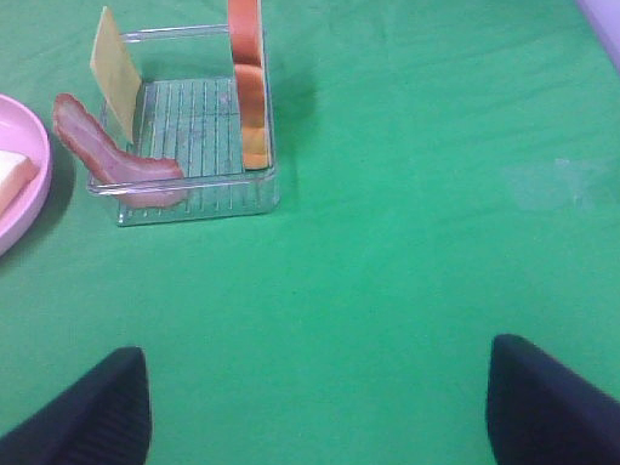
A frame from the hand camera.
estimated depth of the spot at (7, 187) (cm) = 45.1
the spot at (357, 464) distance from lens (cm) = 34.3
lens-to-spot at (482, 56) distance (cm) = 57.5
